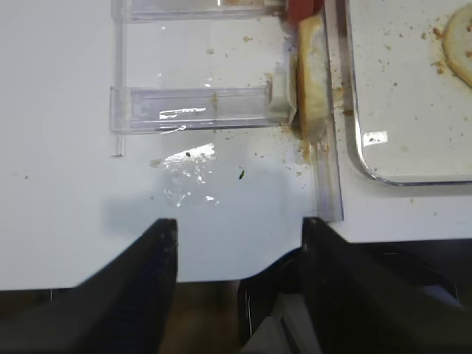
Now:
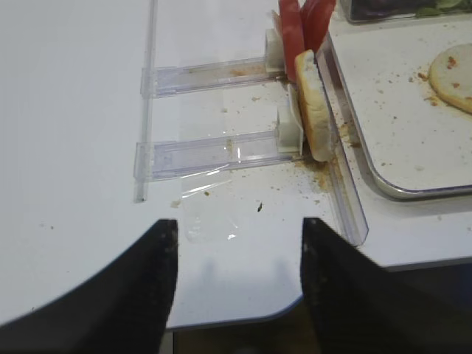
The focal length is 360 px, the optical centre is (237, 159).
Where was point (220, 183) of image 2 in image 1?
[203, 144]
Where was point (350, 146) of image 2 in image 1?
[342, 113]
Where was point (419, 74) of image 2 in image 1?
[434, 29]
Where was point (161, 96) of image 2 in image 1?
[137, 21]
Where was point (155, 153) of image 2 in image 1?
[132, 101]
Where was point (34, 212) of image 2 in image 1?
[3, 158]
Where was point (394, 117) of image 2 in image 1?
[395, 84]
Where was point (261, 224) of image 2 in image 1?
[241, 193]
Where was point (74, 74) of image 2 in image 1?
out of view
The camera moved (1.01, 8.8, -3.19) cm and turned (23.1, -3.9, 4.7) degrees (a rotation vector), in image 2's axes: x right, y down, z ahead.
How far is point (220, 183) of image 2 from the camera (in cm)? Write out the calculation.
Match in image 1: (203, 144)
Lens distortion: small
With the camera's turn undone = (203, 144) rotated by (-23.1, 3.9, -4.7) degrees = (232, 297)
Disparity in y = 297 - 183 = 114 px
Pixels from centre = 297 - 159 = 138 px
Depth = (focal length · move down - pixels from centre · move ahead) / disparity = (360 · 8.8 - 138 · (-3.19)) / 114 = (3168 - (-440.22)) / 114 = 3608.22 / 114 = 31.7 cm
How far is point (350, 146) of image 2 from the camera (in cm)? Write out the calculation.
Match in image 1: (342, 113)
Lens distortion: small
With the camera's turn undone = (342, 113) rotated by (-23.1, 3.9, -4.7) degrees = (374, 251)
Disparity in y = 251 - 146 = 105 px
Pixels from centre = 251 - 159 = 92 px
Depth = (focal length · move down - pixels from centre · move ahead) / disparity = (360 · 8.8 - 92 · (-3.19)) / 105 = (3168 - (-293.48)) / 105 = 3461.48 / 105 = 33.0 cm
